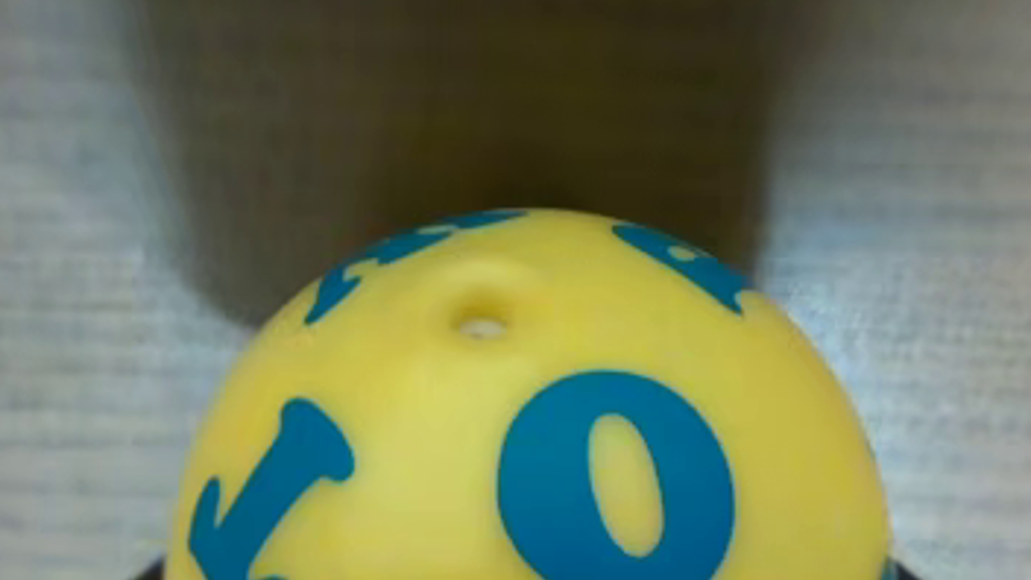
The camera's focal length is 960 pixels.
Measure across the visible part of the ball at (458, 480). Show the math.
Physical size ~ 5.2 cm
Edges: (183, 480), (877, 480)
Apparent size = 877 - 183 = 694 px
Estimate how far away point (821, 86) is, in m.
0.10
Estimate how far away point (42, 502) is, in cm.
12.4
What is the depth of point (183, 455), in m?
0.12
